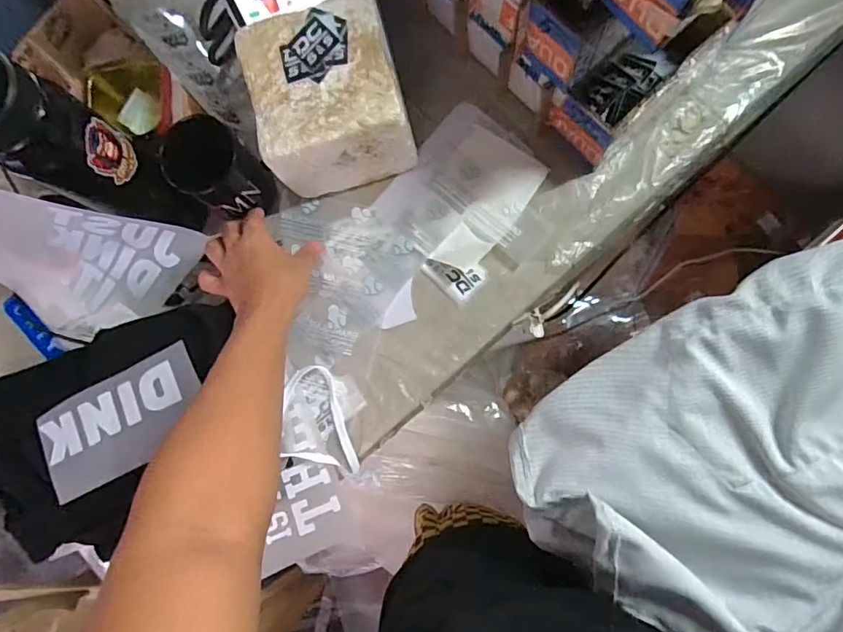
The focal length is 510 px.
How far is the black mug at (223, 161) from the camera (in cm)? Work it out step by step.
Edges: (176, 121), (269, 213)
Physical size ≈ 13.7 cm
Apparent size = √((269 − 176)² + (213 − 121)²) = 131 px
Distance from the camera = focal length × physical size ÷ apparent size = 510 × 13.7 ÷ 131 = 53.3 cm
